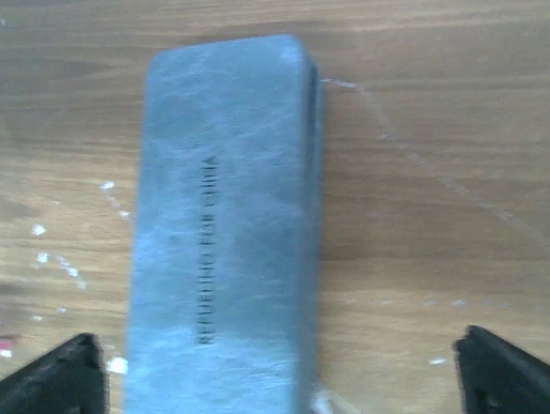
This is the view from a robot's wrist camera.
How far away does the spot at pixel 130,233 sit from the point where this was shot?
A) 5.1 centimeters
B) 19.8 centimeters
C) 2.6 centimeters
D) 10.1 centimeters
B

Find the distance between the spot at pixel 401,405 and the camera.
A) 33.2 centimeters
B) 15.4 centimeters
C) 22.6 centimeters
B

Not the pixel distance, the real one: how far is the spot at pixel 279,239 from the spot at pixel 318,104?
A) 4.0 centimeters
B) 6.1 centimeters
C) 9.5 centimeters
D) 14.7 centimeters
B

